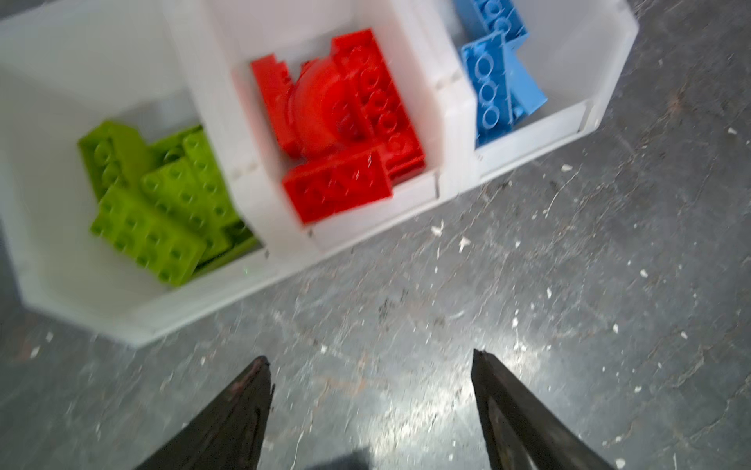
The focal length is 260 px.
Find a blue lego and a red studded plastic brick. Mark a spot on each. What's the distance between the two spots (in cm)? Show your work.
Blue lego: pixel (486, 17), depth ≈ 21.4 cm
Red studded plastic brick: pixel (332, 185), depth ≈ 16.6 cm
Offset in the image plane ≈ 17.9 cm
Depth offset = 21.4 − 16.6 = 4.8 cm
Straight-line distance = √(offset in the image plane² + depth offset²) = √(17.9² + 4.8²) = 18.5 cm
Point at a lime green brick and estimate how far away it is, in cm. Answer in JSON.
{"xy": [139, 230], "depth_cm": 16.2}
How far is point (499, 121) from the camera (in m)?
0.197
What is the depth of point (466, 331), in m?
0.214
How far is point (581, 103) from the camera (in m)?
0.187
